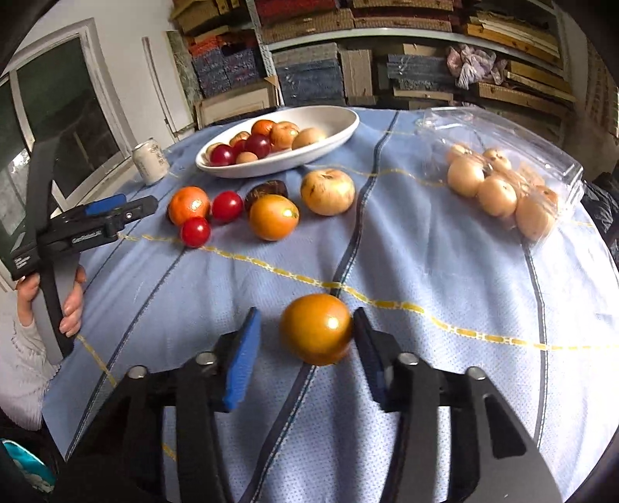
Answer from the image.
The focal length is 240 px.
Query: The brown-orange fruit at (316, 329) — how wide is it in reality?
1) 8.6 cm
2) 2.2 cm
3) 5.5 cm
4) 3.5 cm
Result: 4
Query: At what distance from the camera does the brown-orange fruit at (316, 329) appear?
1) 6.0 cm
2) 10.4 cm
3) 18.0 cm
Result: 2
